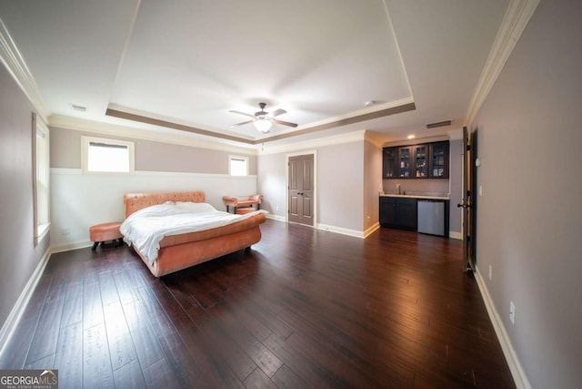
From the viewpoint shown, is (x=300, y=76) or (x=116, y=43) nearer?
(x=116, y=43)

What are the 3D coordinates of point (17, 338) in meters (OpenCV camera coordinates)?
(-2.22, 1.17, 1.59)

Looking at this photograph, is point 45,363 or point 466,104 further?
point 466,104

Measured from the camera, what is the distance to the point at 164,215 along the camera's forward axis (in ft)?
12.9

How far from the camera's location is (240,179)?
6461 mm

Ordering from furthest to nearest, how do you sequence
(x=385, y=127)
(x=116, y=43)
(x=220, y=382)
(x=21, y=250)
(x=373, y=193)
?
(x=373, y=193)
(x=385, y=127)
(x=21, y=250)
(x=116, y=43)
(x=220, y=382)

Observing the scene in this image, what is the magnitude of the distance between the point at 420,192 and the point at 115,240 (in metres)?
7.32

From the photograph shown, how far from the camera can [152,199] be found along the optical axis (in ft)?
14.5

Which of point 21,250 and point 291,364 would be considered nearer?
point 291,364

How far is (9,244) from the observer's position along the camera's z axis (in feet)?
5.78

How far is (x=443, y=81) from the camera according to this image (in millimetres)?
2266

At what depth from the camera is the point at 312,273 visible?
2.73m

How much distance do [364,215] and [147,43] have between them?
14.7ft

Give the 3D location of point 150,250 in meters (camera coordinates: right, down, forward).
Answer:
(-1.76, 0.69, 2.45)

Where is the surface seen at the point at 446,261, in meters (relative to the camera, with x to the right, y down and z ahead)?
(2.46, 1.05, 3.10)

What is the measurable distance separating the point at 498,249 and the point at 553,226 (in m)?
1.05

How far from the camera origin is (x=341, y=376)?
1280 millimetres

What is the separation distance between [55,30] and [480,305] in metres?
4.49

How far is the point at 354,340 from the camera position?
5.18ft

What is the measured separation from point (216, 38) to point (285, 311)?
269cm

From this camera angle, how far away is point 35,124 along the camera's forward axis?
246 cm

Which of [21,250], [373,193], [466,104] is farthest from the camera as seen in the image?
[373,193]

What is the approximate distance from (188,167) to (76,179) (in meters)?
2.06
